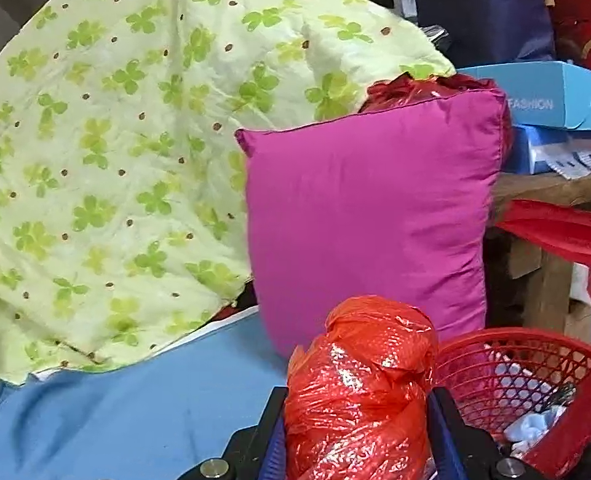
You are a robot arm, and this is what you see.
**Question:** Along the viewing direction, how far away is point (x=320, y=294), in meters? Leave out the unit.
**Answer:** 0.461

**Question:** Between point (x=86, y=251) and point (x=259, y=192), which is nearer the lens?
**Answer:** point (x=259, y=192)

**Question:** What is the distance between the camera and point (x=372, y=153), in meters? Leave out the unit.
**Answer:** 0.396

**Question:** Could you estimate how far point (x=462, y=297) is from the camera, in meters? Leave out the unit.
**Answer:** 0.367

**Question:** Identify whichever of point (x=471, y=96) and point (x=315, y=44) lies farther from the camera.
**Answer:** point (x=315, y=44)

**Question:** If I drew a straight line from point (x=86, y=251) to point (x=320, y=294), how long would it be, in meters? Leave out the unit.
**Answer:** 0.793

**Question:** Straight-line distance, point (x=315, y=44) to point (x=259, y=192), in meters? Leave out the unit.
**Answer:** 0.338

